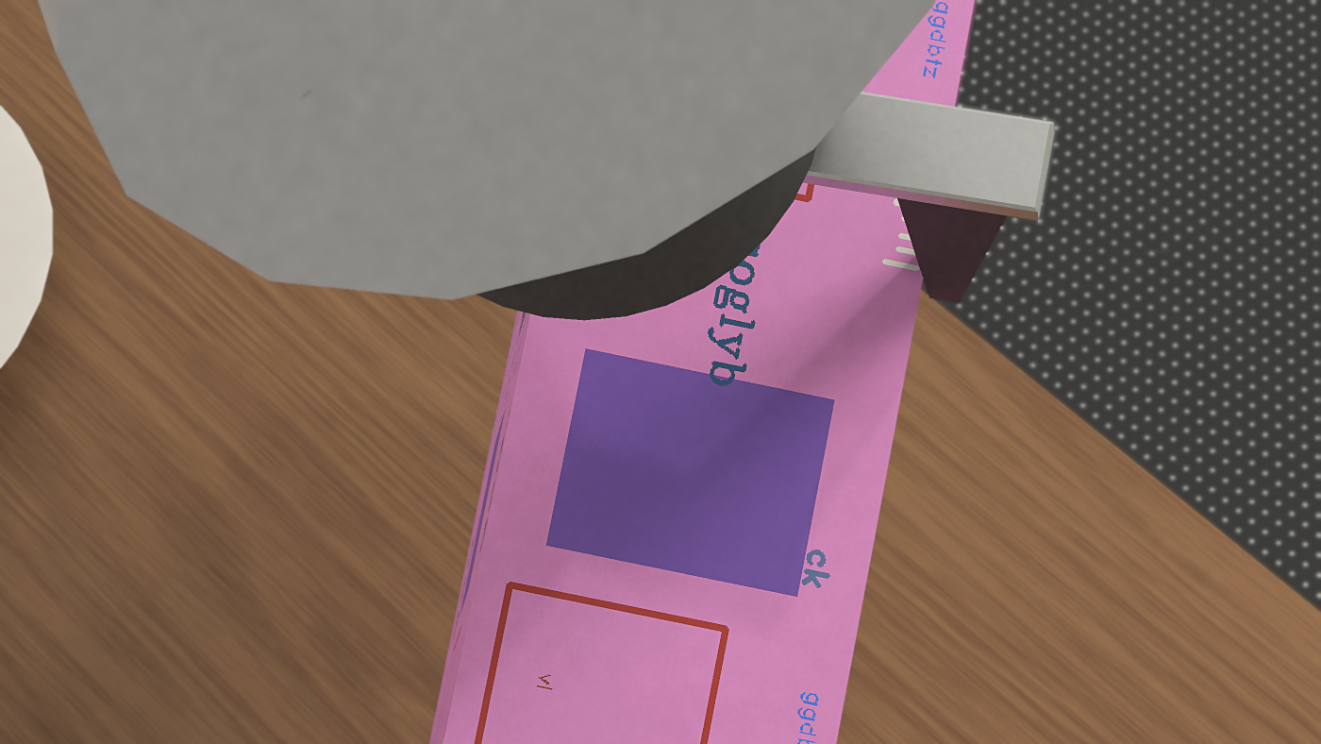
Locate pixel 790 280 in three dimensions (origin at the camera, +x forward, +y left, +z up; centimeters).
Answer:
(72.2, -2.0, 1.4)

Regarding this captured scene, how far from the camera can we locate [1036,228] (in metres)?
2.272

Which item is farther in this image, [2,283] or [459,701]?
[2,283]

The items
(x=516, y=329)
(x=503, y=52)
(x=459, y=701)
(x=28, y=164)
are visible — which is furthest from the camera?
(x=28, y=164)

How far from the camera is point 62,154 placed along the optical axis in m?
1.112

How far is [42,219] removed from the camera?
1076 mm

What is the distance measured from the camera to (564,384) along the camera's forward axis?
71.7cm

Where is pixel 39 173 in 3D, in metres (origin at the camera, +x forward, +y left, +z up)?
(1.086, 0.146, 0.047)

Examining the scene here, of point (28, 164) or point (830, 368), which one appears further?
point (28, 164)

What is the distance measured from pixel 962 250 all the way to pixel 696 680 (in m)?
0.078

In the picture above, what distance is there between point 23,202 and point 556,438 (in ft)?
1.287

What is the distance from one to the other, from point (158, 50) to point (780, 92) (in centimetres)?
6.9

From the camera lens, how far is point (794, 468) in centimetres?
71.7

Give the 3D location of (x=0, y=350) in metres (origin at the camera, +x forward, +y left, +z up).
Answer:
(1.047, 0.150, 0.005)

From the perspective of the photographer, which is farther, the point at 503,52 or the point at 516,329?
the point at 516,329

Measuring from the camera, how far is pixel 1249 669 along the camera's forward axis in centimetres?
99.5

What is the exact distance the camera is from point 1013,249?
2.261m

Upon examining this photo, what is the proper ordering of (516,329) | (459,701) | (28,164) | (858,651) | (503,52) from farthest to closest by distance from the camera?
(28,164)
(858,651)
(516,329)
(459,701)
(503,52)

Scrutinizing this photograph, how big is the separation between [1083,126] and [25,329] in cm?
132.5

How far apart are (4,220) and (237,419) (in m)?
0.078

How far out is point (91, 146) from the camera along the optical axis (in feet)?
3.653

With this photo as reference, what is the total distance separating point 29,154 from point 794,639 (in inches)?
16.74

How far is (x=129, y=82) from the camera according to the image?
45.3 cm
